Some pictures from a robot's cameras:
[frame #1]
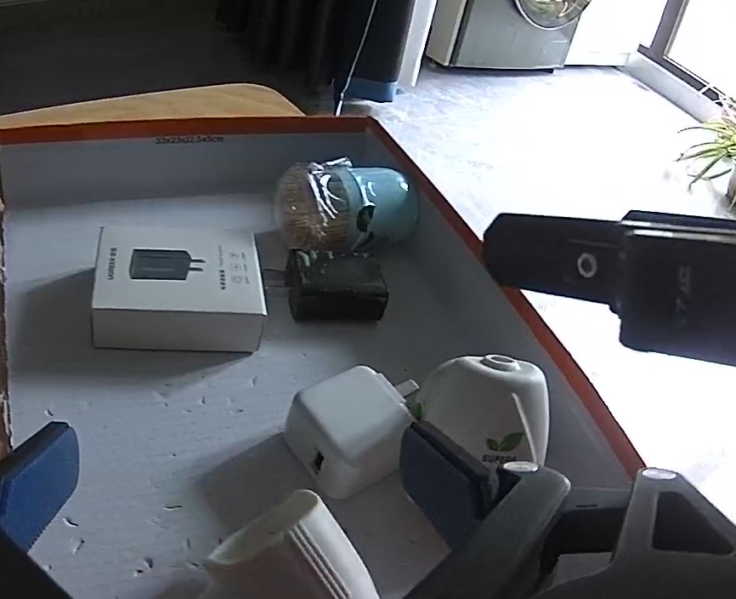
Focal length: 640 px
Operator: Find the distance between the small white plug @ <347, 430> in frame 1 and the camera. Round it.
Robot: I'd estimate 9 inches.
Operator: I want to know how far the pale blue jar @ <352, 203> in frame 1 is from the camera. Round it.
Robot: It's roughly 13 inches from the lens.
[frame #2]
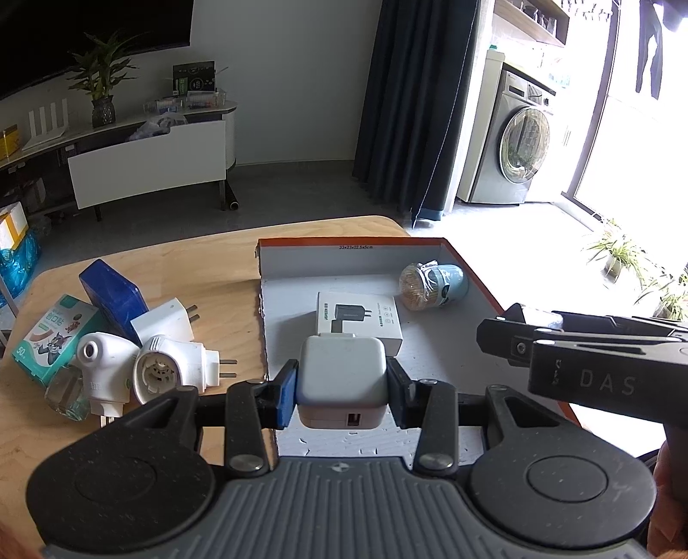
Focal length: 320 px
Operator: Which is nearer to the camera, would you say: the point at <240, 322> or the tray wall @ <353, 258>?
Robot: Going with the point at <240, 322>.
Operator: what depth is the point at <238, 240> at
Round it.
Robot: I'd say 17 inches.
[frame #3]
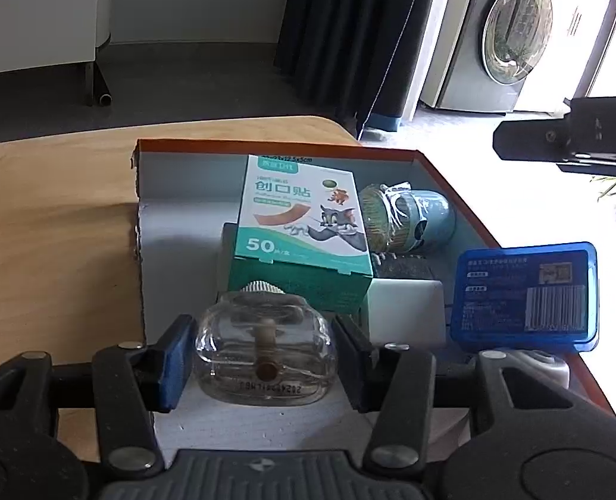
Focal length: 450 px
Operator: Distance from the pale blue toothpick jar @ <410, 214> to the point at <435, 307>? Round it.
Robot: Close to 3 inches.
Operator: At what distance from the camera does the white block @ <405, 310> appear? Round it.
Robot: 9 inches from the camera.
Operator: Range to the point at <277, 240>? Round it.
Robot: About 9 inches from the camera.
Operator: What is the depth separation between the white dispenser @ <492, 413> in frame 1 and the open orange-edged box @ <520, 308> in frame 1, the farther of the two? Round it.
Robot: 3 inches more distance.
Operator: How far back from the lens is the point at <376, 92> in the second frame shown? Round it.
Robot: 52 inches, roughly.
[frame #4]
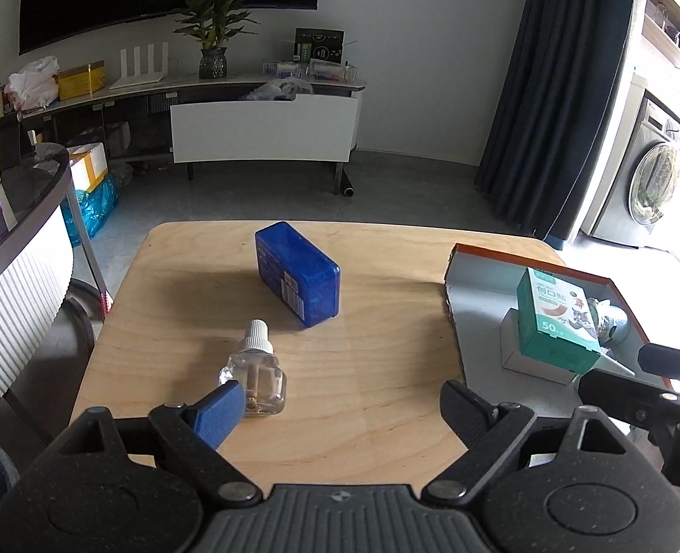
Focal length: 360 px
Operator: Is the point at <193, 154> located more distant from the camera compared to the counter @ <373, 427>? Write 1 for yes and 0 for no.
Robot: 1
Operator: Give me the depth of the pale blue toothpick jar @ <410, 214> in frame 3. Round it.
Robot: Its depth is about 12 inches.
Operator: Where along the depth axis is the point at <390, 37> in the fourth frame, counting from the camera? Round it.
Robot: Roughly 50 inches.
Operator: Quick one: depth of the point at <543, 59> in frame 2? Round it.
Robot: 68 inches, roughly.
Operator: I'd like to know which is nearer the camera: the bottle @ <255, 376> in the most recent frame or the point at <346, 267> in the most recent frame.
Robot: the bottle @ <255, 376> in the most recent frame
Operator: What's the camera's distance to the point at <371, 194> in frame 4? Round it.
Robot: Roughly 56 inches from the viewpoint.
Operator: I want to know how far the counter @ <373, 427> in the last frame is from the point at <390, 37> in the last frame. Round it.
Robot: Just about 60 inches.
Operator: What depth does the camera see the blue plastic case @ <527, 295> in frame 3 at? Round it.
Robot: 9 inches or so.
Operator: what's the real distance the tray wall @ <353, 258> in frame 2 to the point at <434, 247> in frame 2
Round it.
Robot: That's roughly 4 inches.
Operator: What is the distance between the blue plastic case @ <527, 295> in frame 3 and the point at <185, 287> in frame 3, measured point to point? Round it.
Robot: Roughly 8 inches.
